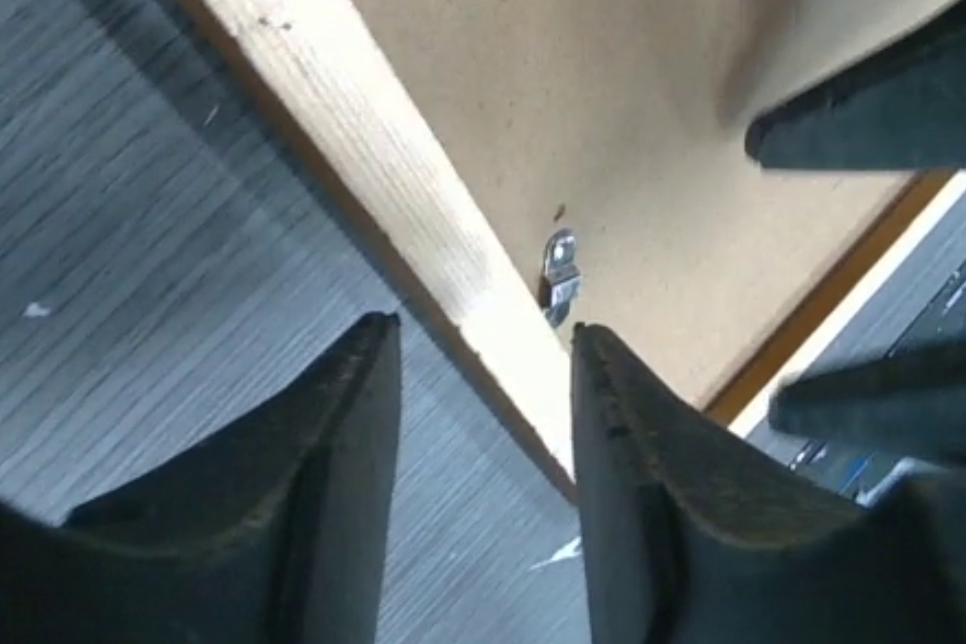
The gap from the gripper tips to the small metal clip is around four centimetres.
